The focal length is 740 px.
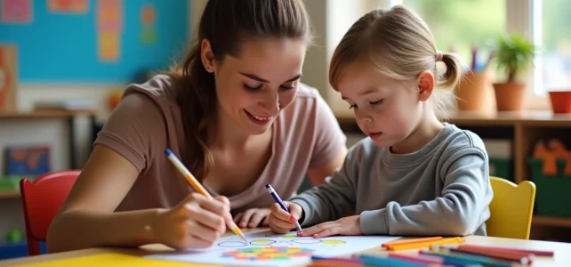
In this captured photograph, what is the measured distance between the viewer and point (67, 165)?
378 cm

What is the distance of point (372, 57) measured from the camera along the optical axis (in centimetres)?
143

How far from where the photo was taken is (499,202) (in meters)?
1.50

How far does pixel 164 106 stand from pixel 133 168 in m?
0.18

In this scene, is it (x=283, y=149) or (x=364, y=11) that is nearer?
(x=283, y=149)

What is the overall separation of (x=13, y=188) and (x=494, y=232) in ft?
8.31

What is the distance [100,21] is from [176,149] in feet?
7.93

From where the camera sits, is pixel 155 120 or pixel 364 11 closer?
pixel 155 120

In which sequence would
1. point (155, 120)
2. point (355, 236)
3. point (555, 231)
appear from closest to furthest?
point (355, 236), point (155, 120), point (555, 231)

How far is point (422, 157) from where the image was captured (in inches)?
57.8

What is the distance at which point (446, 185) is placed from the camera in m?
1.36

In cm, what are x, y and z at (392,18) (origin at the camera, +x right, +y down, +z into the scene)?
(21, -23, 147)

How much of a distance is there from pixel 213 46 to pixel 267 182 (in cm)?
37

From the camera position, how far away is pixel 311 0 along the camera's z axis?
3514 mm

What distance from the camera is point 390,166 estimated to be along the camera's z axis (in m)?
1.53

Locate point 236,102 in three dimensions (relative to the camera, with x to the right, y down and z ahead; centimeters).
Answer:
(-10, -6, 153)

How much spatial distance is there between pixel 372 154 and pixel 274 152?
271 millimetres

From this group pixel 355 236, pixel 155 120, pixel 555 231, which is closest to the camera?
pixel 355 236

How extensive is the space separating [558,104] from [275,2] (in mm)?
1644

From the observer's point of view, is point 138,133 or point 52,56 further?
point 52,56

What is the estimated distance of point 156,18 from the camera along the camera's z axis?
4.05m

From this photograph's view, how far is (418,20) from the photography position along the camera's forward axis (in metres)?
1.49

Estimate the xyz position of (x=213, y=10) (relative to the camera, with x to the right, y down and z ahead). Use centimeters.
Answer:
(-16, -27, 159)
